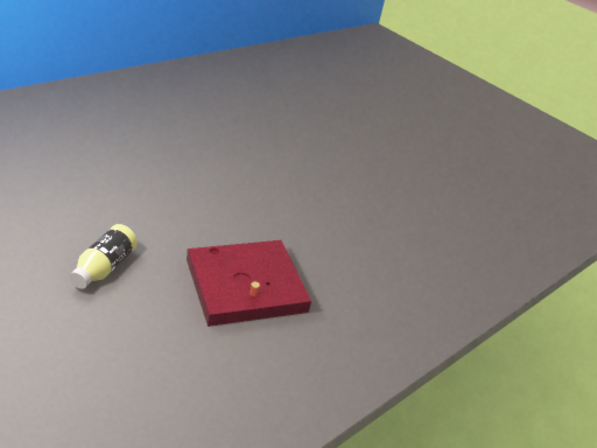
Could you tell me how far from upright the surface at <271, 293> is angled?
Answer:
90°
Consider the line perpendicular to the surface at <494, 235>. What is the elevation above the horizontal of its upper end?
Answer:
90°
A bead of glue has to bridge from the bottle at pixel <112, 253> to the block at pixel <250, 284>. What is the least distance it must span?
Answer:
82 mm
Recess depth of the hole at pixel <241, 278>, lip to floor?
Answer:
4 mm
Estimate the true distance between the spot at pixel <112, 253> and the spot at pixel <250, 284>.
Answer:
219 mm
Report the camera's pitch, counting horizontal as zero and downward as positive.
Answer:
37°
